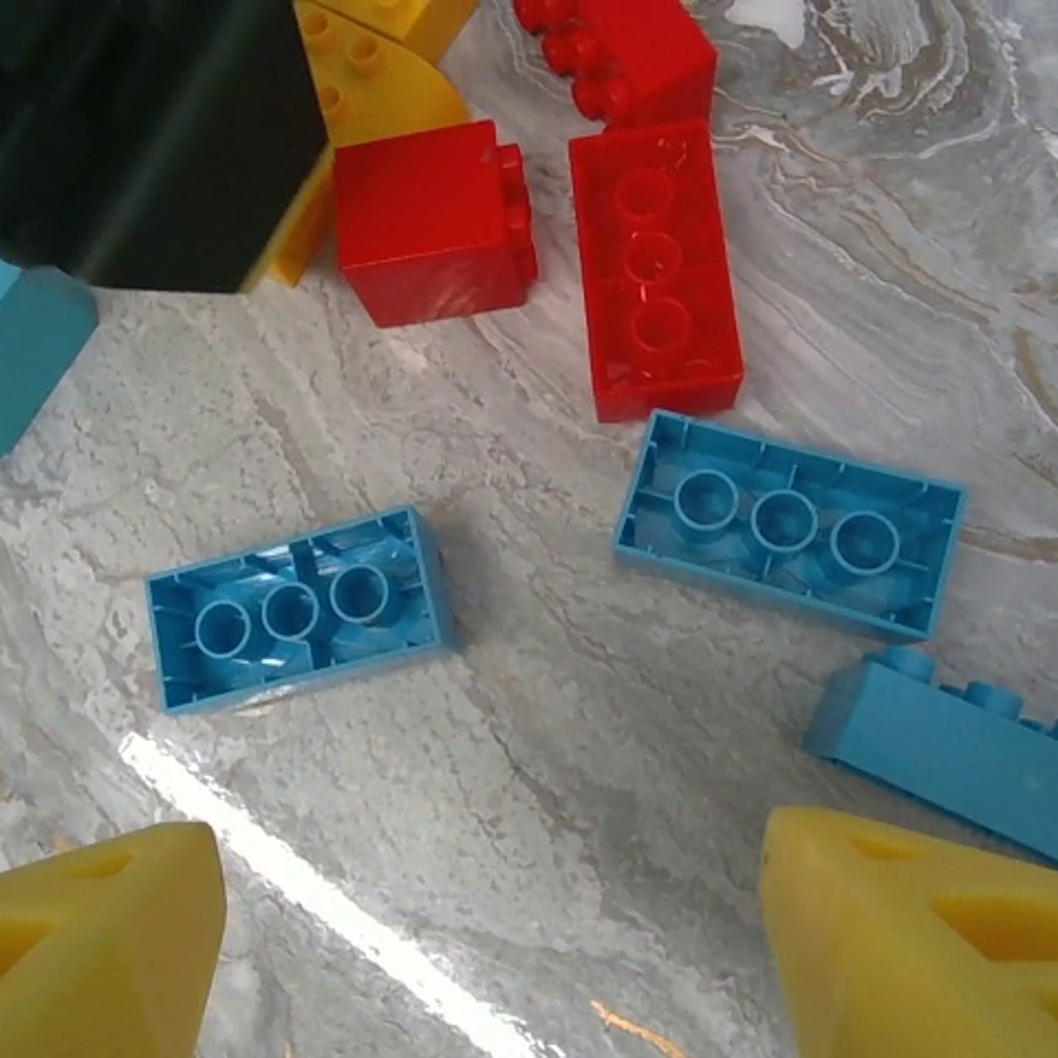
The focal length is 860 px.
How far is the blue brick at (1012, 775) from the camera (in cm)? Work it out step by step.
Actual size ≈ 2.1 cm
Edges: (988, 830), (1036, 721)
Size in the image = √((1036 - 988)² + (830 - 721)²) = 119 px
Depth = focal length · actual size / size in the image = 860 · 2.1 / 119 = 15.2 cm
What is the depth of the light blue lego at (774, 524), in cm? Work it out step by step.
Actual size ≈ 6.3 cm
Edges: (630, 489), (949, 568)
Size in the image = √((949 - 630)² + (568 - 489)²) = 329 px
Depth = focal length · actual size / size in the image = 860 · 6.3 / 329 = 16.5 cm
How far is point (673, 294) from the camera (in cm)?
18.7
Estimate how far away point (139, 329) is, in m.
0.234
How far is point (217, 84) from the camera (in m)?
0.140
